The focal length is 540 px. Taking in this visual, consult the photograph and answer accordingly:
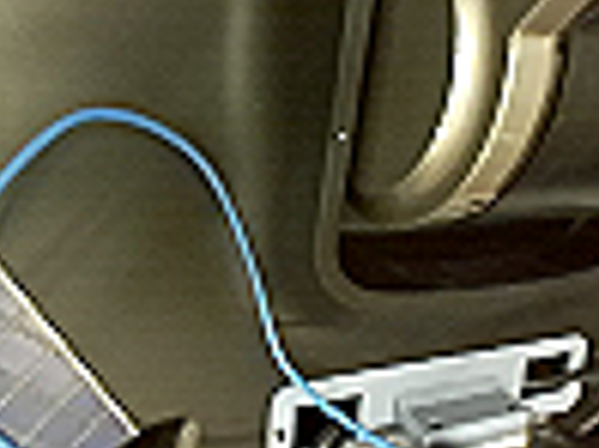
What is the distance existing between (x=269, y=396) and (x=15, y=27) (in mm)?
199

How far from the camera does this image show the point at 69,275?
0.696 feet

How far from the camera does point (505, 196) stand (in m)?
0.198

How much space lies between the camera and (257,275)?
0.245 m

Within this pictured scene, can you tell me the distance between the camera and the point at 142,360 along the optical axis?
235mm

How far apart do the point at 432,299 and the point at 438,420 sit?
0.077 meters

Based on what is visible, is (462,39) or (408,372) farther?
(408,372)

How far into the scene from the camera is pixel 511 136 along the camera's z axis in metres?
0.179

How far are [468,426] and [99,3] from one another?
0.273 meters

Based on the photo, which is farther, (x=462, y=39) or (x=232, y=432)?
(x=232, y=432)

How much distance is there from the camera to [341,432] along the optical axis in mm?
287

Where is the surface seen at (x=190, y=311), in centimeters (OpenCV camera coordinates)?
(-4.9, 4.0, 24.0)

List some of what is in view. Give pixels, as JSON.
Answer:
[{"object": "blue cable", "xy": [27, 154]}]

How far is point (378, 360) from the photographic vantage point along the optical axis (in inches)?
11.61

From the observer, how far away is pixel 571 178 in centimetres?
20.3

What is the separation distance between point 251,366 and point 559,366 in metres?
0.213

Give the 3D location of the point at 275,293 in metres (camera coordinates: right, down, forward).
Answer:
(-0.012, 0.033, 0.254)

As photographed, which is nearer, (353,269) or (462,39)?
(462,39)
